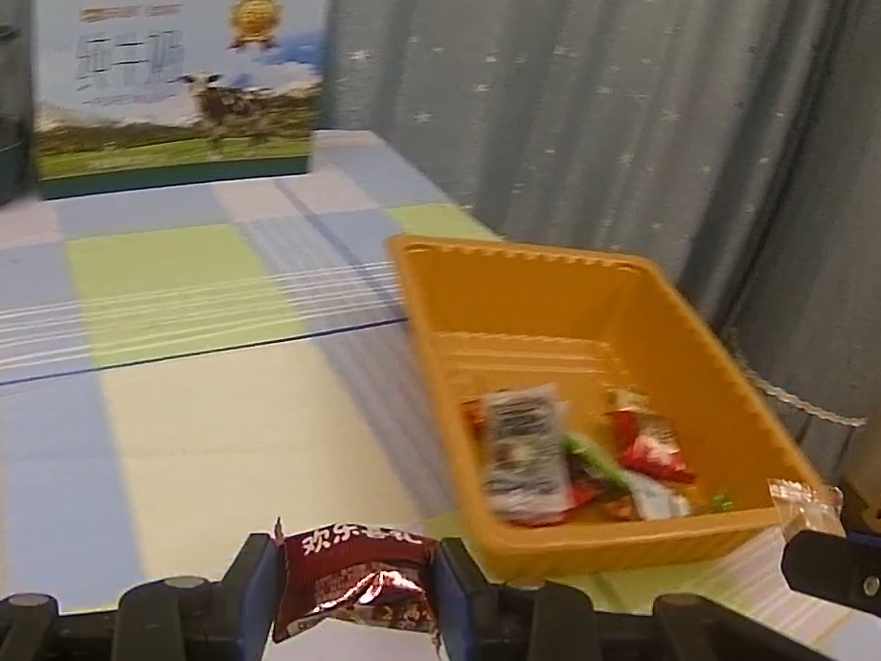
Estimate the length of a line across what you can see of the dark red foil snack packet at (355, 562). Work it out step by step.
True size ≈ 2.1 cm
Opposite edges: (355, 623), (356, 524)
Apparent size = √((356 - 355)² + (623 - 524)²) = 99 px
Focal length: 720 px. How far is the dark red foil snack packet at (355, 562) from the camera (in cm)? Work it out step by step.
Depth = focal length × true size / apparent size = 720 × 2.1 / 99 = 15.3 cm
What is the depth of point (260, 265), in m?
0.555
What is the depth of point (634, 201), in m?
1.191
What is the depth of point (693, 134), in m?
1.100
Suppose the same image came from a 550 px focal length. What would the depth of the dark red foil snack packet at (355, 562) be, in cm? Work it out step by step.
Depth = focal length × true size / apparent size = 550 × 2.1 / 99 = 11.7 cm
